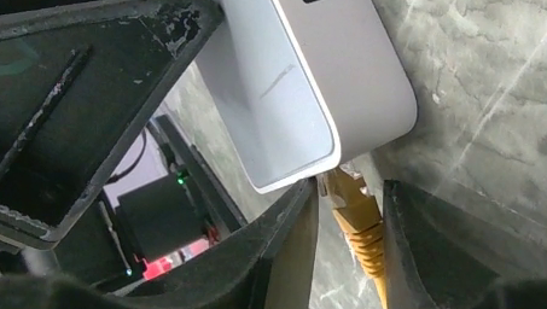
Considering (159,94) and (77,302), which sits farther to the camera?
(159,94)

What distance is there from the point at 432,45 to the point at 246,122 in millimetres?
79

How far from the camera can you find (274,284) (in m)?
0.086

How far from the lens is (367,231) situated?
15.0cm

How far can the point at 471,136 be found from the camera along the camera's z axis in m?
0.106

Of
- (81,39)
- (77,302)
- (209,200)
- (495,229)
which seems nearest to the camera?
(77,302)

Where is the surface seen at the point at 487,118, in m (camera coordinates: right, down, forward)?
(0.043, -0.007, 0.099)

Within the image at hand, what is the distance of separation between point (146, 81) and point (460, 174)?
0.301ft

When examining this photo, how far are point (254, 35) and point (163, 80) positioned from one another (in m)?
0.035

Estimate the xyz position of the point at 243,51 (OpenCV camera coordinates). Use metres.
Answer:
(-0.008, -0.029, 0.148)

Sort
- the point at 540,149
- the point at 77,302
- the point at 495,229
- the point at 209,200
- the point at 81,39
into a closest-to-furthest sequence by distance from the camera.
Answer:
the point at 77,302 → the point at 540,149 → the point at 495,229 → the point at 81,39 → the point at 209,200

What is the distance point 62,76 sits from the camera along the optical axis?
6.04 inches

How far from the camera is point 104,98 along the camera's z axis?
0.158m

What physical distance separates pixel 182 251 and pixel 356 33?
14.80 inches

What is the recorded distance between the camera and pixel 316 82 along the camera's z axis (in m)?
0.113

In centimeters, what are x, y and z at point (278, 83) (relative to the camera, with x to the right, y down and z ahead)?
(0.2, -1.8, 13.2)

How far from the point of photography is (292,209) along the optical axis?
0.380 feet

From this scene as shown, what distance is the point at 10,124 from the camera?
0.160 metres

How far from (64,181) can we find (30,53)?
0.129 ft

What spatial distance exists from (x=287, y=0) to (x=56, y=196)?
0.097 m

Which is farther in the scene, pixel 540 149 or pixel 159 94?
pixel 159 94

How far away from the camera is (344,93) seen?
113 millimetres

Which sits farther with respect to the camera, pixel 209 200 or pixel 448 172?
pixel 209 200
